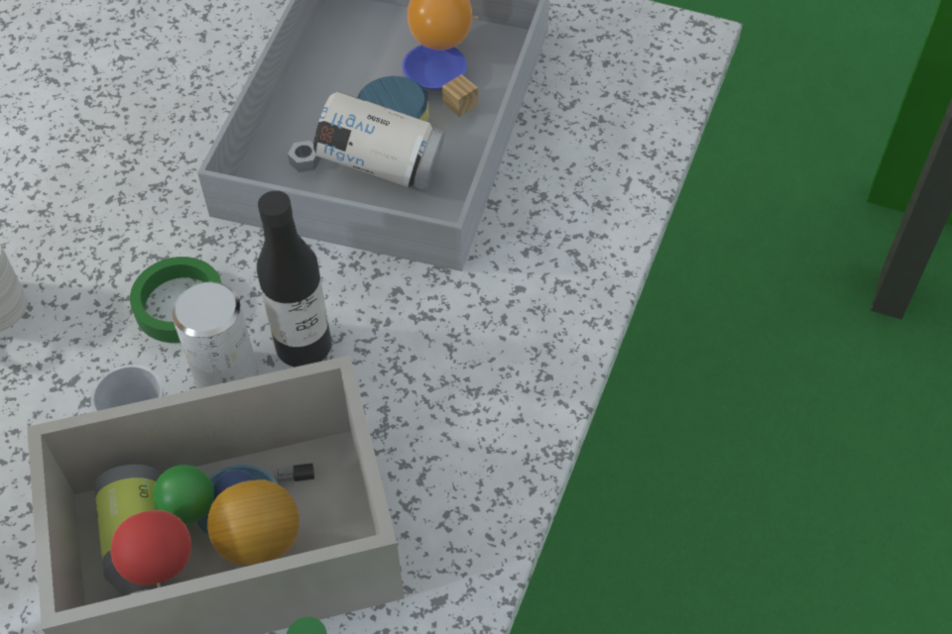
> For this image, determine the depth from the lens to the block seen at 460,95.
About 1.53 meters.
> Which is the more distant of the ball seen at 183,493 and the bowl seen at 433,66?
The bowl.
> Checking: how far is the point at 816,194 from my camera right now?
About 2.34 meters.
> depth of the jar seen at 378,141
About 1.43 meters.
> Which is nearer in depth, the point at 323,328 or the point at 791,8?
The point at 323,328.
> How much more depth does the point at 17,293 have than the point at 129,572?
About 0.27 meters.
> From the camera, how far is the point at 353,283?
About 1.41 meters.
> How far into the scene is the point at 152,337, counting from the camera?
About 1.37 meters.
